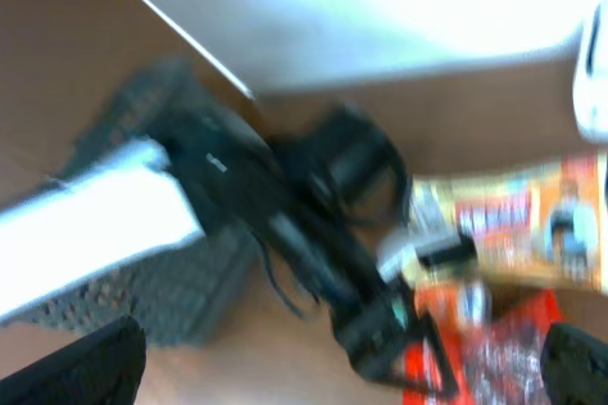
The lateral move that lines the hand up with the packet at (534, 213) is 189 mm right.
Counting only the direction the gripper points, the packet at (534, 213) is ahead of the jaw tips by 293 mm.
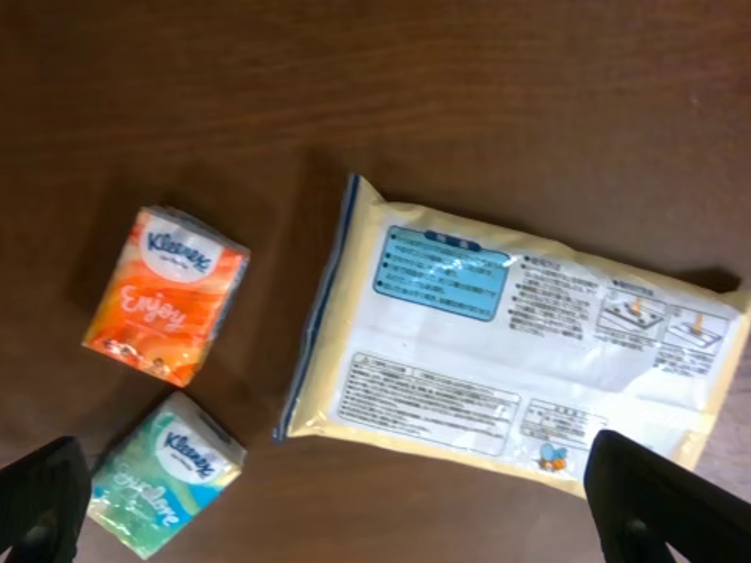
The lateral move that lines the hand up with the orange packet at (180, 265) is 73 mm left.
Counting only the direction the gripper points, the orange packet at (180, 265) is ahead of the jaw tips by 142 mm.
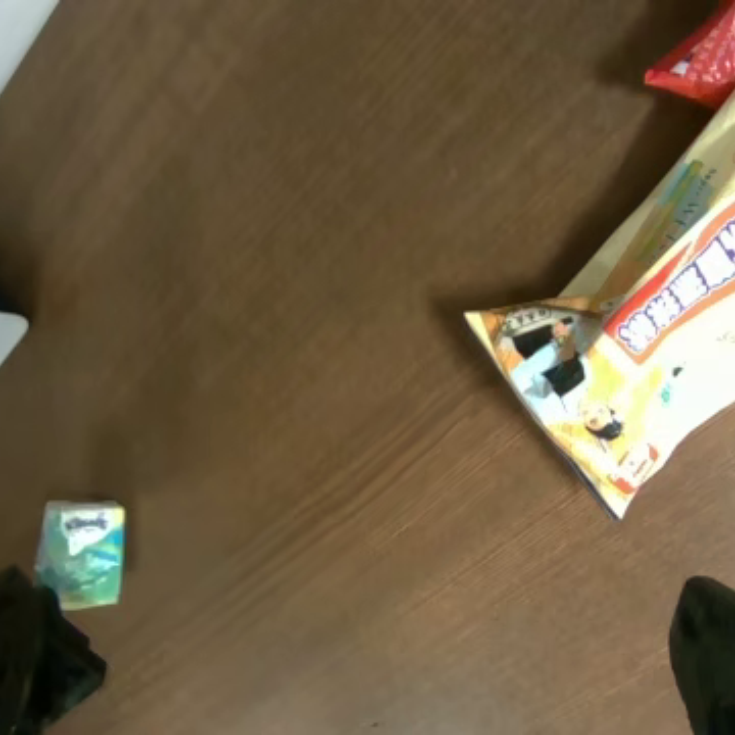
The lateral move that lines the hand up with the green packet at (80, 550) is 202 mm left.
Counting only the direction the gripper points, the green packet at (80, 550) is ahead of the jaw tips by 310 mm.
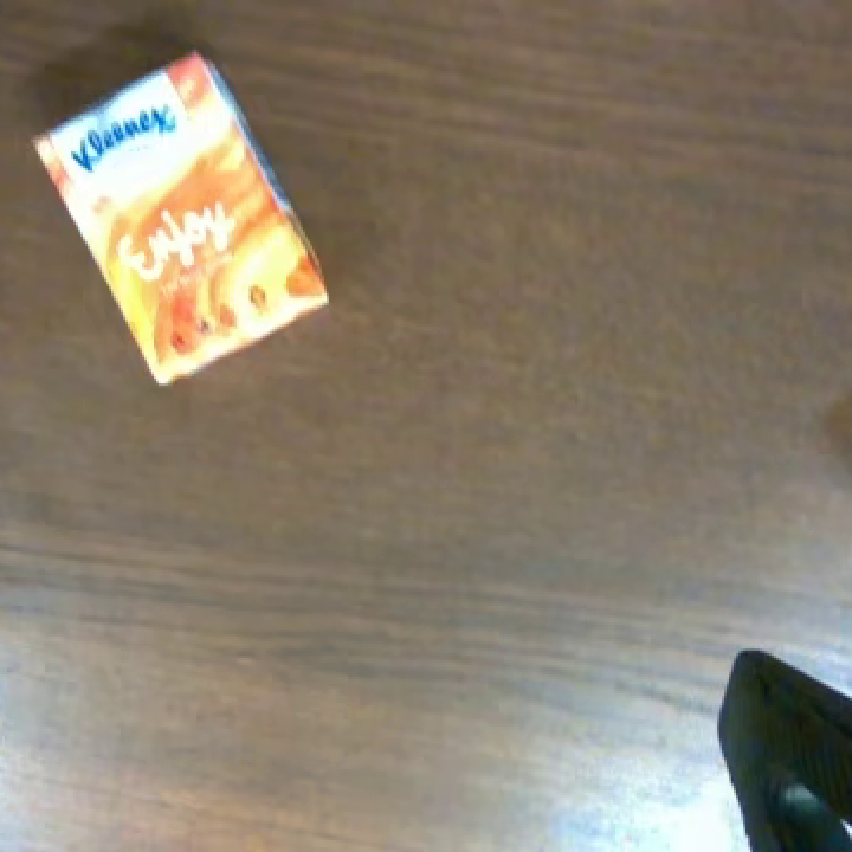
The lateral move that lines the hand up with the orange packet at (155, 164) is 52 mm left.
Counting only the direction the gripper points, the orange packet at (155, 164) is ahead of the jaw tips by 145 mm.
